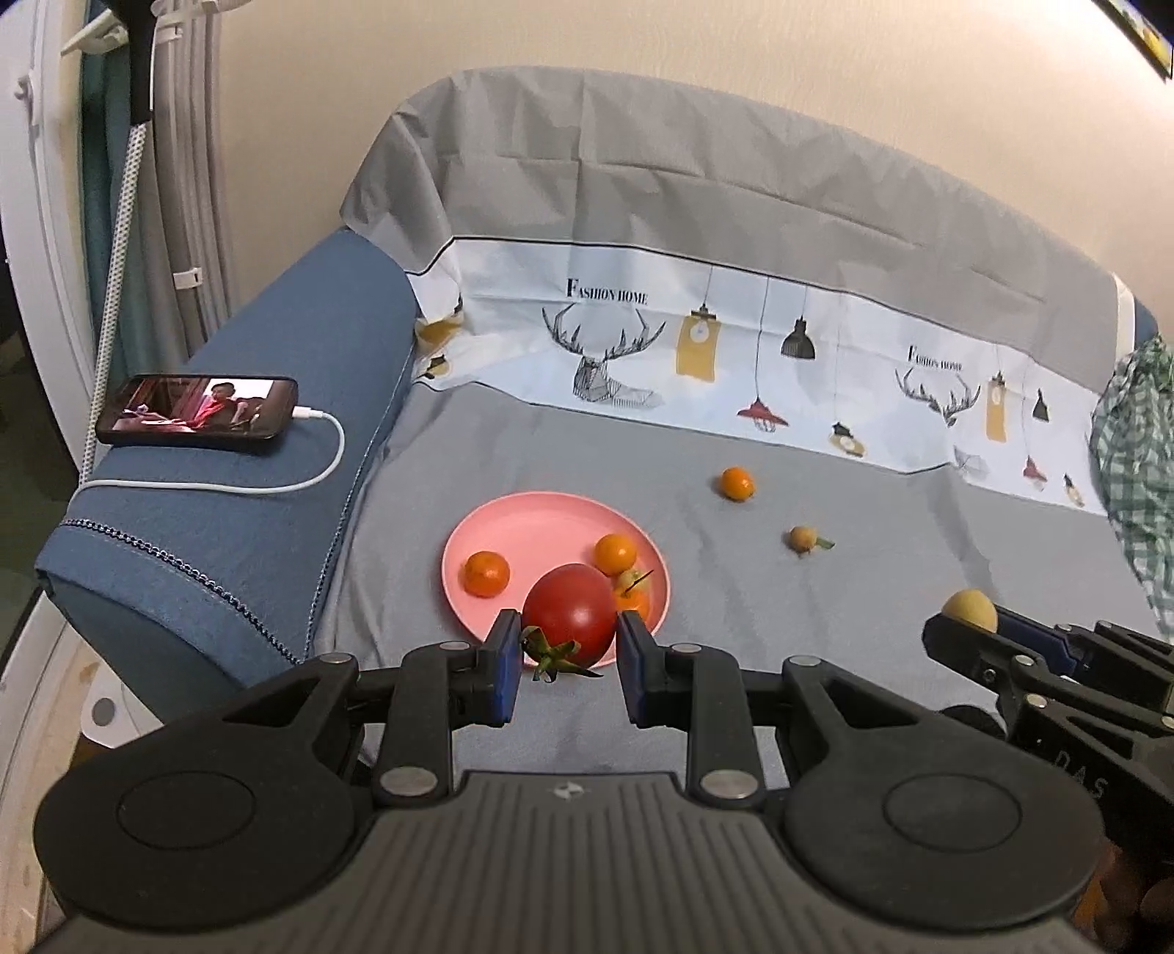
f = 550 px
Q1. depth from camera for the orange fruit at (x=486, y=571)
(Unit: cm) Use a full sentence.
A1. The distance from the camera to the orange fruit at (x=486, y=571) is 44.8 cm.

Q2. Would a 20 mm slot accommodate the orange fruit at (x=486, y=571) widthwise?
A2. no

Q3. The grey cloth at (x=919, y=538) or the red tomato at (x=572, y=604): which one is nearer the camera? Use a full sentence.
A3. Checking the grey cloth at (x=919, y=538) against the red tomato at (x=572, y=604), the one with less depth is the red tomato.

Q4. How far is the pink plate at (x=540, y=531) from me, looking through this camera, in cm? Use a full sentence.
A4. From the lens, the pink plate at (x=540, y=531) is about 52.2 cm away.

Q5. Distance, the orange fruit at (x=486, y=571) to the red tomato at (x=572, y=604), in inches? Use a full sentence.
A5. distance from the orange fruit at (x=486, y=571) to the red tomato at (x=572, y=604) is roughly 12.3 in

